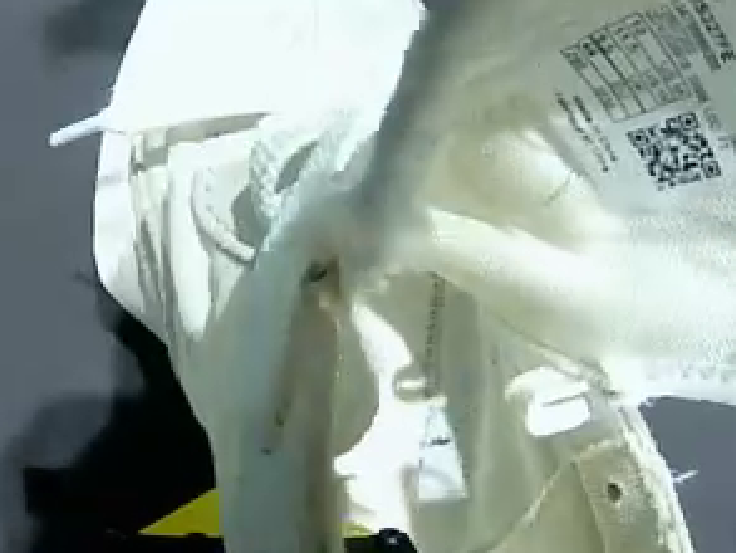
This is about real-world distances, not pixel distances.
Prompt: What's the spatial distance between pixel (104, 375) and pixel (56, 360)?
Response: 1.8 centimetres

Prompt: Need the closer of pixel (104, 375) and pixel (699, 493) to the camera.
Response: pixel (104, 375)

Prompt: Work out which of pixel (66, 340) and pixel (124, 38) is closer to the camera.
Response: pixel (66, 340)

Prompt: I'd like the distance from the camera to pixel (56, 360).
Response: 15.4 centimetres

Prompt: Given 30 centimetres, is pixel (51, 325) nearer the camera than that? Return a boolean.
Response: true

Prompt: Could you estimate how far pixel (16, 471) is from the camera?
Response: 14.1 centimetres

